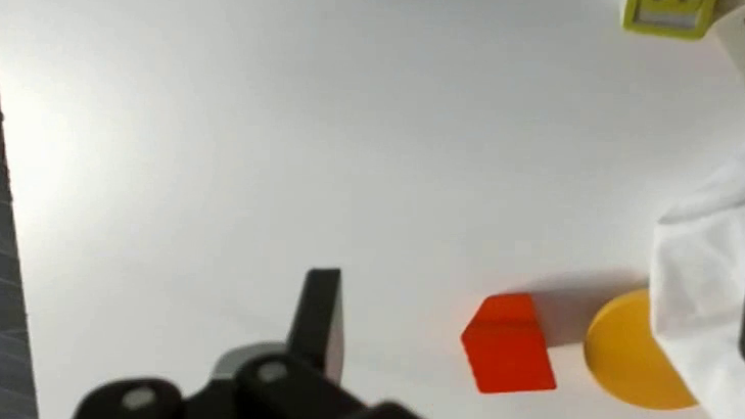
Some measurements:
Prompt: What's the camera depth reading for the red block at x=503, y=338, in inches?
Response: 14.6 inches

Prompt: To grasp the red block at x=503, y=338, what opening width is needed, in inches?
Response: 1.5 inches

